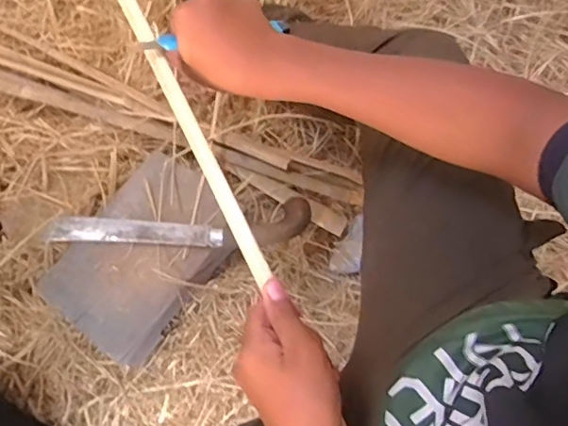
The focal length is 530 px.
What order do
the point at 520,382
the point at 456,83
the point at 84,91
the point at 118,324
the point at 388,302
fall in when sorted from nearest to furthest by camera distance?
1. the point at 520,382
2. the point at 456,83
3. the point at 388,302
4. the point at 118,324
5. the point at 84,91

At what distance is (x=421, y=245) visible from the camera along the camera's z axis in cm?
54.3

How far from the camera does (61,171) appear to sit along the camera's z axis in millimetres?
868

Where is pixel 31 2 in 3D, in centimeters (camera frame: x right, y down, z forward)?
(-46.7, -39.0, 98.3)

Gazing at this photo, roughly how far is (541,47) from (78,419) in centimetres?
98.7

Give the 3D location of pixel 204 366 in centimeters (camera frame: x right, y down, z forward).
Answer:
(-11.7, 22.5, 78.0)

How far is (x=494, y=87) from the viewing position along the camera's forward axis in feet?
1.352

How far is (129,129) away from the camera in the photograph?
2.879 feet

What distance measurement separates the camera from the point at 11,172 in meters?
0.881

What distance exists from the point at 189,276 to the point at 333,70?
0.405 meters

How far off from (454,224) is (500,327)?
148mm

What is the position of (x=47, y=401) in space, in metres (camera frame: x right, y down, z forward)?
(-0.353, 0.281, 0.793)

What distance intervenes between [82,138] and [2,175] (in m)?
0.147

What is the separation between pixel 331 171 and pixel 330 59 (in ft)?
1.403

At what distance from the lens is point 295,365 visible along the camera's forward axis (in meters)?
0.386

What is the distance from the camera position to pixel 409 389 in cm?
41.3

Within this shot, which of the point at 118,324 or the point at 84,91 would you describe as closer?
the point at 118,324

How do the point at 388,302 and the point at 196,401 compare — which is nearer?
the point at 388,302

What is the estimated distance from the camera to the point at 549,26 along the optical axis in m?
0.971

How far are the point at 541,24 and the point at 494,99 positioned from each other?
0.689 metres

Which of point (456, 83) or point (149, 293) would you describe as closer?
point (456, 83)

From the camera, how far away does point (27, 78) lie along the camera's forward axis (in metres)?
0.893

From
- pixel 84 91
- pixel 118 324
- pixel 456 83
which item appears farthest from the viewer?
pixel 84 91
